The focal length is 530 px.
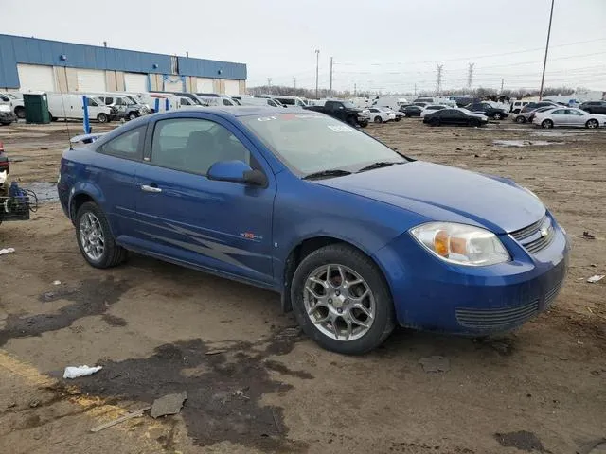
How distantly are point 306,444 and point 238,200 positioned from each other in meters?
1.83

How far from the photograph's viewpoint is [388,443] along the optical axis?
2.67 metres

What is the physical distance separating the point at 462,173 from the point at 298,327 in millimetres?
1791

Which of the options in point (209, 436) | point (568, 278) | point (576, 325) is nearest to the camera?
point (209, 436)

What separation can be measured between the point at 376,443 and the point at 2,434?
196 centimetres

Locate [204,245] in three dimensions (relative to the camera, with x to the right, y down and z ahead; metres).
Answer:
(-0.79, 0.15, 4.19)

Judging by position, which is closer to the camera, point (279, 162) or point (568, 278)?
point (279, 162)

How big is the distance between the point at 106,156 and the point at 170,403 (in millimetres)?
2873

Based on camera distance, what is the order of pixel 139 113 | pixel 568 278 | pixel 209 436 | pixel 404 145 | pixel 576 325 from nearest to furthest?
pixel 209 436 → pixel 576 325 → pixel 568 278 → pixel 404 145 → pixel 139 113

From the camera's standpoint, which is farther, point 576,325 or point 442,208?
point 576,325

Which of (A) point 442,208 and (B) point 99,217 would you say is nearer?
(A) point 442,208

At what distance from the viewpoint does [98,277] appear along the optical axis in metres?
5.18

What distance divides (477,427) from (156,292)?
3.04 meters

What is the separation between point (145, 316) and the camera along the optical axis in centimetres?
426

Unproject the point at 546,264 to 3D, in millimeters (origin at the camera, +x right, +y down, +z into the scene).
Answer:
(1499, 230, 3234)

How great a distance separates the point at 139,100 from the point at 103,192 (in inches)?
1364

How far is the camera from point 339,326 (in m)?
3.59

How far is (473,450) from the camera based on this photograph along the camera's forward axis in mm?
2607

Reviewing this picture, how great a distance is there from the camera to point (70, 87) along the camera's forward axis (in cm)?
5262

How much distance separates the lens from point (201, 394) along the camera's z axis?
3.11 metres

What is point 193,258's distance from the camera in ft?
14.2

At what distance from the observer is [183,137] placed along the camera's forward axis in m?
4.47

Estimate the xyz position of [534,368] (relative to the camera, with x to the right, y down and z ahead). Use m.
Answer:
(1.48, 0.90, 3.36)
